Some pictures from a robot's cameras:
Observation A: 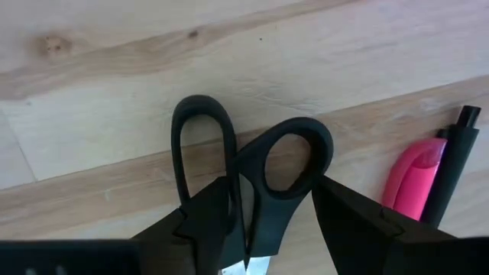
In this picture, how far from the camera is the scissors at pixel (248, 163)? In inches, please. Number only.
3.9

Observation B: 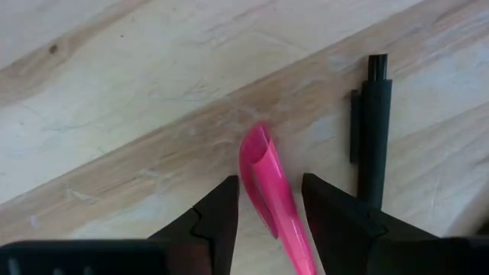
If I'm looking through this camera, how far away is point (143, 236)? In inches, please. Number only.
4.5

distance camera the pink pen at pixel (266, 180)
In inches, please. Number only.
3.7

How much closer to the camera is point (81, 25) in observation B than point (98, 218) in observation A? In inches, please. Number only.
1.2

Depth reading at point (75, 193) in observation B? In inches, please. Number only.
4.2

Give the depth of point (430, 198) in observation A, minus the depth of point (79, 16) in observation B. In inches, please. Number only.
1.1

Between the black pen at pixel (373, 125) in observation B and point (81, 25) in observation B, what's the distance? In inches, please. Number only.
4.2

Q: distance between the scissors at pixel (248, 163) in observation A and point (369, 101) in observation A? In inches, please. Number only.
2.2

